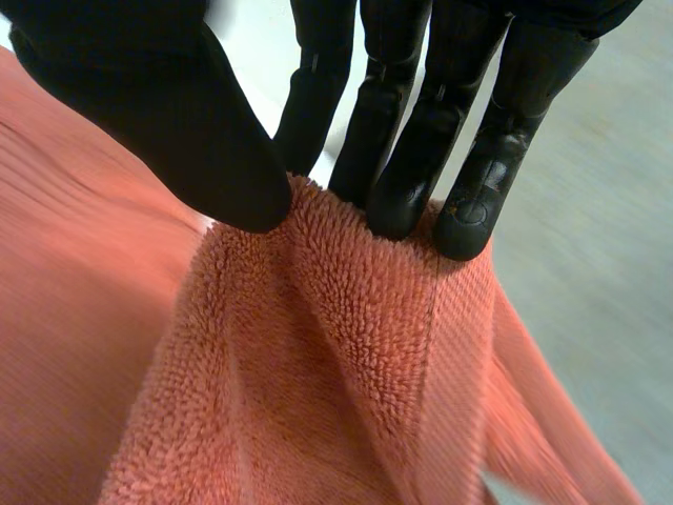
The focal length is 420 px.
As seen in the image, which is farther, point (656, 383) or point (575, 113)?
point (575, 113)

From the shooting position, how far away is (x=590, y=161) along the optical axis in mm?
591

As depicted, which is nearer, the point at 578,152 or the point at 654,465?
the point at 654,465

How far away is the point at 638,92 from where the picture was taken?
1.918 ft

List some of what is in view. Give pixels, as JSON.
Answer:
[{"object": "towel", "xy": [347, 347]}]

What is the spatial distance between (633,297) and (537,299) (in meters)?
0.109

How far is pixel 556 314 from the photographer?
55.4 cm

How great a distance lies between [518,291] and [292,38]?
572 mm

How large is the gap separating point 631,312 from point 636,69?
0.359 m

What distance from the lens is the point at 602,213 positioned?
56.3 cm

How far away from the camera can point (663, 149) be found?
548mm

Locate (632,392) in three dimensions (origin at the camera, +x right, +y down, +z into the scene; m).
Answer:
(0.354, 0.170, 0.485)

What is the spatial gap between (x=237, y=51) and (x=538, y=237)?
0.580m

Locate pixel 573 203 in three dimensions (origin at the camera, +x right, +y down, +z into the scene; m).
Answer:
(0.344, -0.065, 0.587)

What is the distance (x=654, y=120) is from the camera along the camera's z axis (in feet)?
1.848

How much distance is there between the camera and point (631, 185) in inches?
21.78

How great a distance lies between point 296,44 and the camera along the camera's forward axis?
0.748 meters
